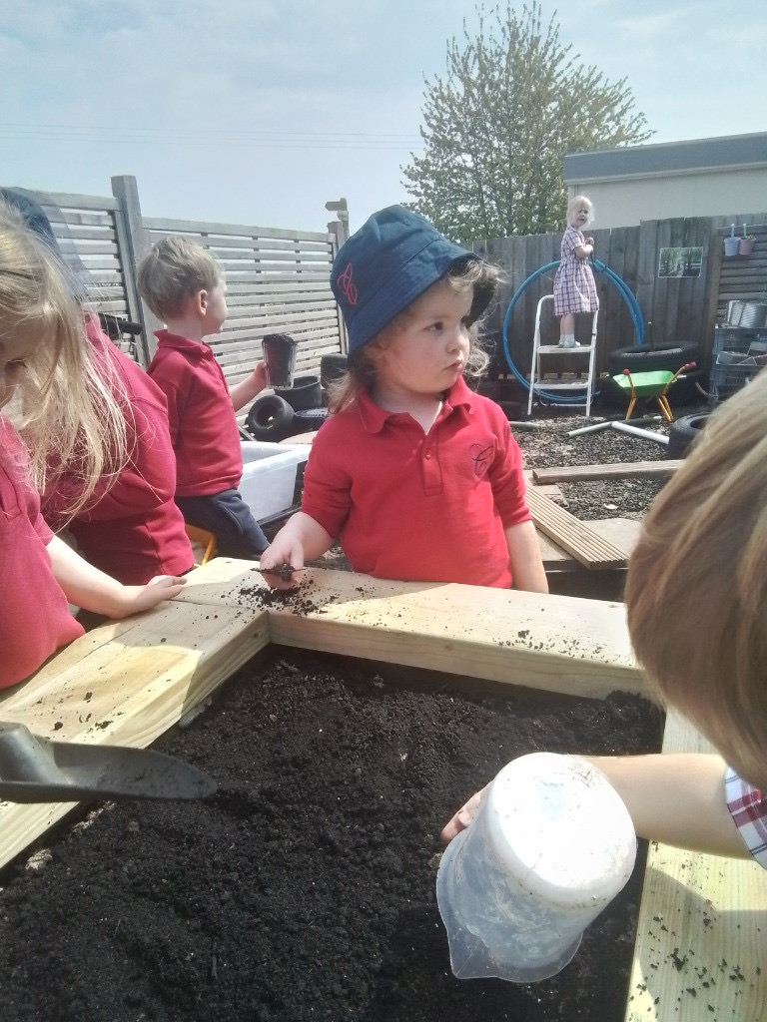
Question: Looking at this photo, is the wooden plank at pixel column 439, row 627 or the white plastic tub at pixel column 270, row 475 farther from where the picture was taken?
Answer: The white plastic tub

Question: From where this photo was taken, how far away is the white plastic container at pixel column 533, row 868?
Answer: Roughly 59 centimetres

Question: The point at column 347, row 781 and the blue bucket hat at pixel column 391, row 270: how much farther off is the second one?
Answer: Roughly 29 centimetres

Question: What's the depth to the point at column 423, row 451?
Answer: Roughly 120 centimetres

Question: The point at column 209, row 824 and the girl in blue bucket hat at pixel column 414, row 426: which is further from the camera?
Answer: The girl in blue bucket hat at pixel column 414, row 426

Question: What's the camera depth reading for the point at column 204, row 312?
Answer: Roughly 202 centimetres

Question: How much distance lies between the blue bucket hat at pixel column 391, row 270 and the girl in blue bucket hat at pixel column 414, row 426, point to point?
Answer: Roughly 21 centimetres

